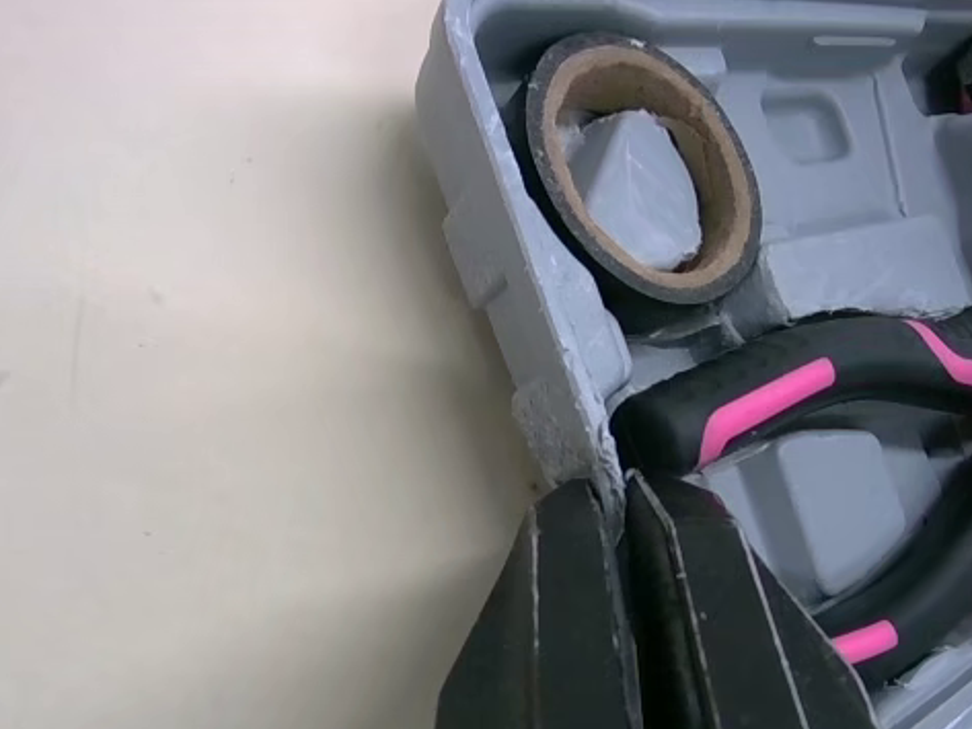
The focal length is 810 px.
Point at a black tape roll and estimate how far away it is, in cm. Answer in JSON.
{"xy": [732, 204], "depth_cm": 11.9}
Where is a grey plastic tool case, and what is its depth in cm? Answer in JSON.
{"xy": [845, 152], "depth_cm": 15.8}
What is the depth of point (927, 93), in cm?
17.8
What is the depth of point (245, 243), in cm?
11.3
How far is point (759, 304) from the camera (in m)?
0.13
